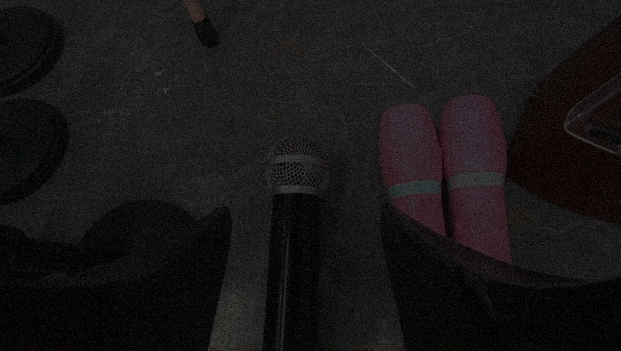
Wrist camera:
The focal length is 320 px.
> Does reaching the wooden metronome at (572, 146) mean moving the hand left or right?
Easy: right.
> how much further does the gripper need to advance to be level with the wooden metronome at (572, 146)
Close to 5.1 cm.
